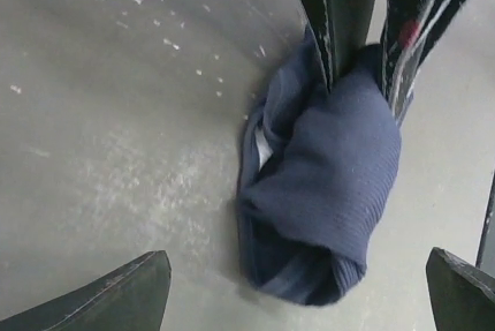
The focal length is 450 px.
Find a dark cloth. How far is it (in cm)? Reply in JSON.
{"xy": [311, 209], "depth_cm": 17.1}
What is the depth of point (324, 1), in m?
0.165
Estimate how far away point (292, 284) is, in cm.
18.7
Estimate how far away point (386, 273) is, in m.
0.238
